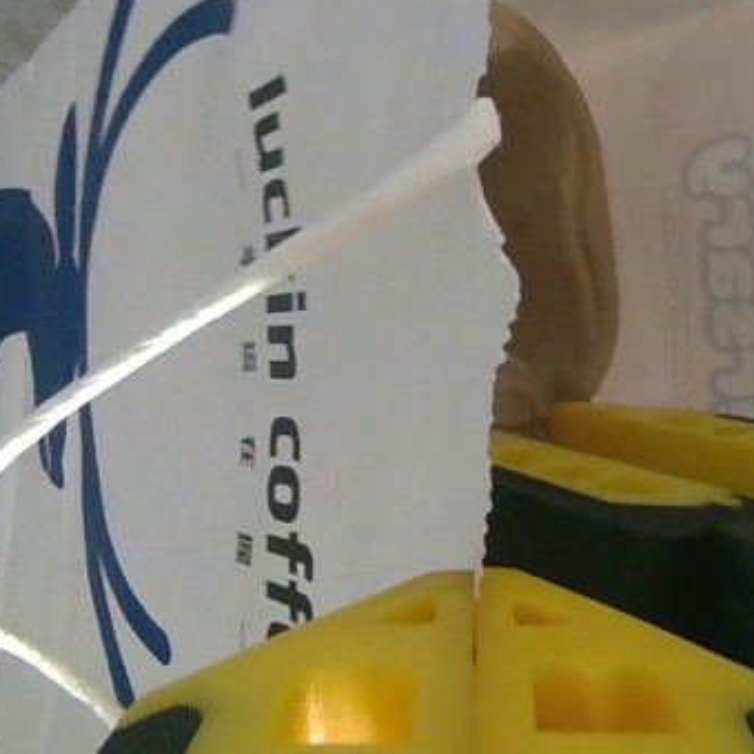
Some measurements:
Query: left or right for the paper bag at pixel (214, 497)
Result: Left
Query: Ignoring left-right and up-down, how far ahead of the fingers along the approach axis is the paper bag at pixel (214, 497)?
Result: 4.6 cm
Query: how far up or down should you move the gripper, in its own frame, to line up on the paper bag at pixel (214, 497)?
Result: Down: 2.1 cm
